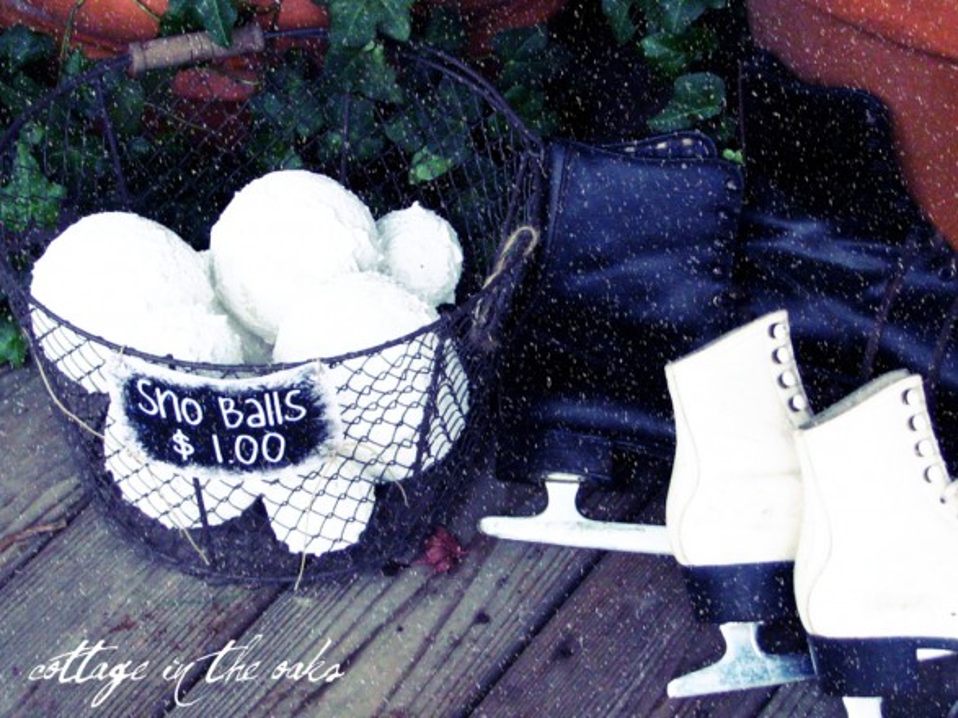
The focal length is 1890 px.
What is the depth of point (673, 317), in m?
1.30
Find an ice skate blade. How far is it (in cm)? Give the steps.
Position in the image: (576, 526)
Edge pixels: (482, 519), (668, 540)
Apparent span = √((668 − 482)² + (540 − 519)²) = 187 px
Actual span ≈ 12.8 cm
Distance = focal length × actual span ÷ apparent span = 1890 × 12.8 ÷ 187 = 129.4 cm
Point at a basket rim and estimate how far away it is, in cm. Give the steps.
Position in the image: (278, 366)
Edge pixels: (28, 302), (513, 273)
Apparent span = √((513 − 28)² + (302 − 273)²) = 486 px
Actual span ≈ 29.5 cm
Distance = focal length × actual span ÷ apparent span = 1890 × 29.5 ÷ 486 = 114.7 cm
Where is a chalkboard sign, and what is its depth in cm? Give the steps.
Position in the image: (226, 416)
Edge pixels: (111, 408), (341, 426)
Apparent span = √((341 − 111)² + (426 − 408)²) = 231 px
Actual span ≈ 13.8 cm
Distance = focal length × actual span ÷ apparent span = 1890 × 13.8 ÷ 231 = 112.9 cm
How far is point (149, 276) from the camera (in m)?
1.19
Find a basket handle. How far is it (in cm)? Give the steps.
Position in the image: (191, 49)
Edge pixels: (131, 59), (263, 38)
Apparent span = √((263 − 131)² + (59 − 38)²) = 134 px
Actual span ≈ 9.1 cm
Distance = focal length × actual span ÷ apparent span = 1890 × 9.1 ÷ 134 = 128.4 cm
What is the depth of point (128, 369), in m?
1.12
